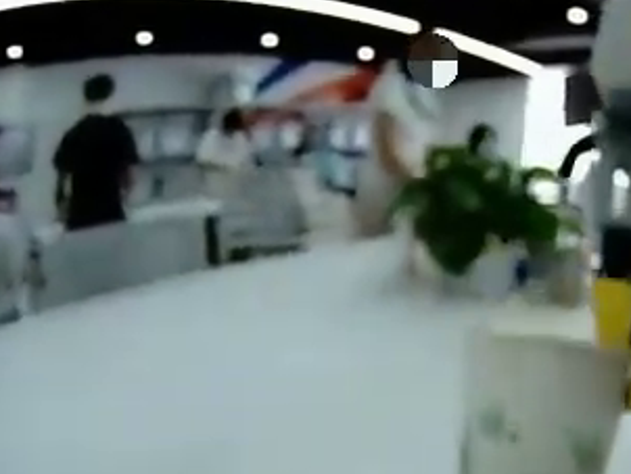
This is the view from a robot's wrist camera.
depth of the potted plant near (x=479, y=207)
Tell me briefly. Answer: The potted plant near (x=479, y=207) sits about 2.5ft away.
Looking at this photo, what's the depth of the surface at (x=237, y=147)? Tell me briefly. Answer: Roughly 13.9ft from the viewpoint.
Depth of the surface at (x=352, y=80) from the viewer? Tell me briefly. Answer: The depth is 19.7ft.
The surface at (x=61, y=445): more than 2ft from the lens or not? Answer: No
